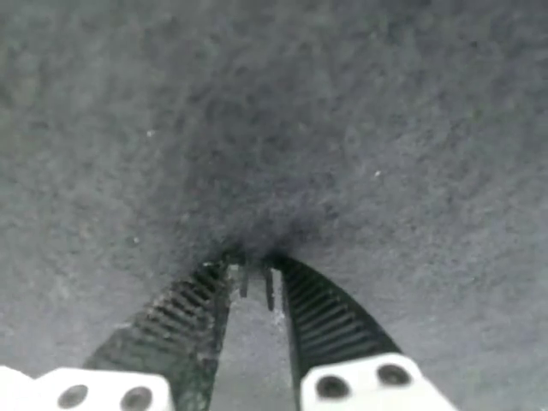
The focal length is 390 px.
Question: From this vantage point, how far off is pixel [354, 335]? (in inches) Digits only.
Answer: 3.6

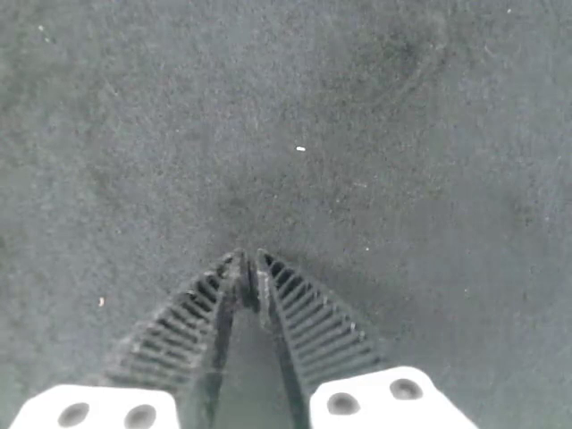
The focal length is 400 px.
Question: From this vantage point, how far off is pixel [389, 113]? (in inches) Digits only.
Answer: 5.3

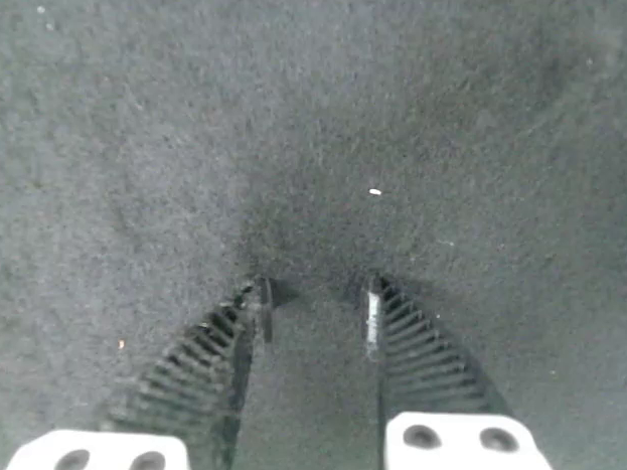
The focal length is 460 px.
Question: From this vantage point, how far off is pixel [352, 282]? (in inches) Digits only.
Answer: 4.7

